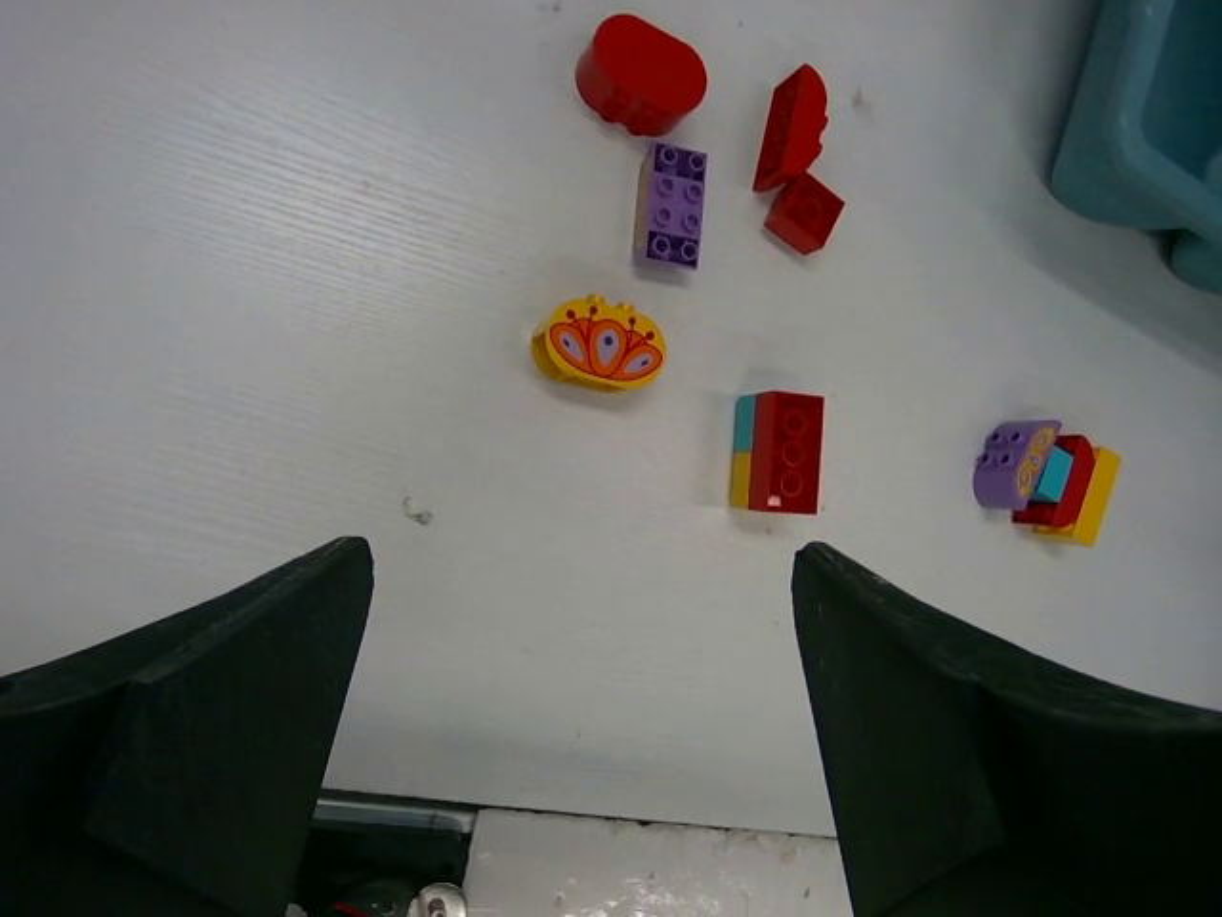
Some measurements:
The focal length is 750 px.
Operator: Which direction would be a mistaken instruction for sliding from the yellow brick at <1083, 533> over to the yellow-orange lego at <596, 344> in this image, right or left?
Robot: Right.
Operator: Using pixel coordinates with the origin at the top-left corner, does the yellow brick at <1083, 533> have a smaller x value than the yellow-orange lego at <596, 344>?
Robot: No.
Operator: In a Cartesian frame with y pointing up over the image, would subtracting the y of the yellow brick at <1083, 533> from the y of the yellow-orange lego at <596, 344> give a negative or positive number?
Robot: Positive.
